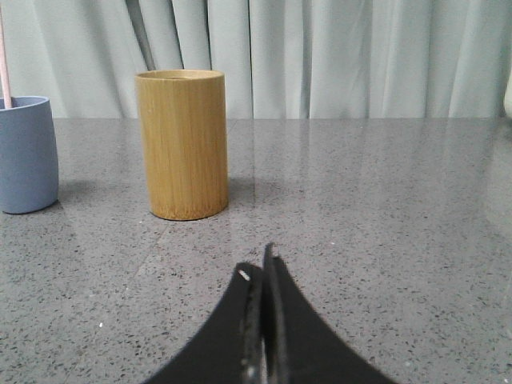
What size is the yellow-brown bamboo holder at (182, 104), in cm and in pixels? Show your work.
Real size ≈ 14.9 cm
Opposite edges: (179, 69), (186, 219)
Size in pixels = √((186 - 179)² + (219 - 69)²) = 150 px
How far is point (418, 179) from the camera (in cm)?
45.6
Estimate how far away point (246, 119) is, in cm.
77.7
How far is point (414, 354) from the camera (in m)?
0.22
